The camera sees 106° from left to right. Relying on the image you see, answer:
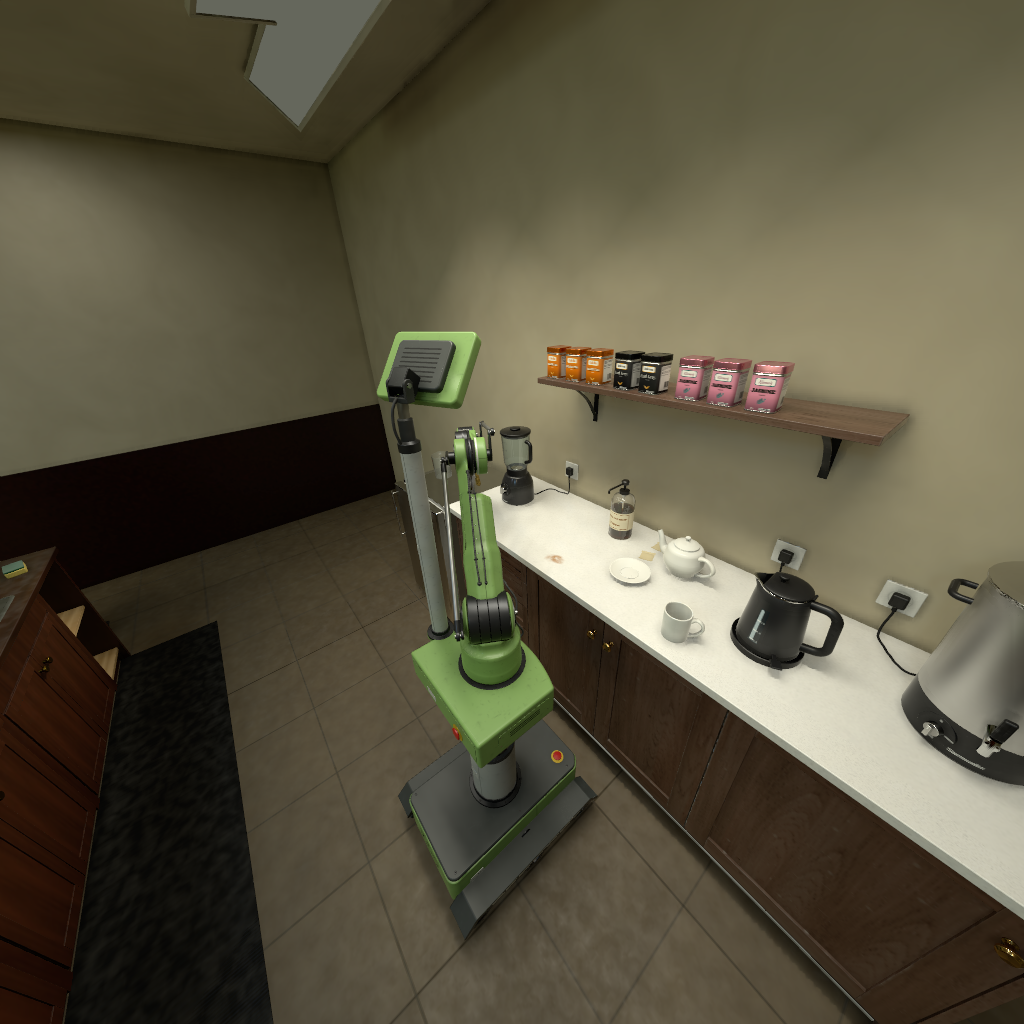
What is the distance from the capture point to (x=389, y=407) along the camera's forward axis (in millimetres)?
3669

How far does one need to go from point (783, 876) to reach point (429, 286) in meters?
3.086

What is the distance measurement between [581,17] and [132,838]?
3.382 metres

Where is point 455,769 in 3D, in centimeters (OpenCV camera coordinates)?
(-21.9, 99.8, 147.0)

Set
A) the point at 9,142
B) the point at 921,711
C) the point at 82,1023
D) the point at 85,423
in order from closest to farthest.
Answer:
the point at 921,711, the point at 82,1023, the point at 9,142, the point at 85,423

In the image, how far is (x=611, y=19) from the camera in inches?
45.02

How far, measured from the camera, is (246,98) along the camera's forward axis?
6.557 feet

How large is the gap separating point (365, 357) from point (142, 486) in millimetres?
2066

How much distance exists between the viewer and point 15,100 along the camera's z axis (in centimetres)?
190.9

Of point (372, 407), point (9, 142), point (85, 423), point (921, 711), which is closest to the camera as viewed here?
point (921, 711)

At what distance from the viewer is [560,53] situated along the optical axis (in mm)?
1294

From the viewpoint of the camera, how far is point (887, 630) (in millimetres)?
1116

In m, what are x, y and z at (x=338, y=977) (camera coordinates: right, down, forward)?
(-0.541, 1.452, 1.184)

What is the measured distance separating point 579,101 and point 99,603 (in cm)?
415.5

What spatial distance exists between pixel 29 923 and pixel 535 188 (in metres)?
2.958

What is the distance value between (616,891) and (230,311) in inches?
162.97

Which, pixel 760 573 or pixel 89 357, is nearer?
pixel 760 573

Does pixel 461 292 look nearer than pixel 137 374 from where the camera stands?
Yes

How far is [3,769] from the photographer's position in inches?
47.96

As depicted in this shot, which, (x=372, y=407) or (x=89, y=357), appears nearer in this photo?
(x=89, y=357)

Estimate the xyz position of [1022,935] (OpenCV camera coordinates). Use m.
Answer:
(0.906, 0.751, 0.673)

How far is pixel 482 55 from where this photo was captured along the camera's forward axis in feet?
5.042

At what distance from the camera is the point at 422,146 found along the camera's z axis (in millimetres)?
2011
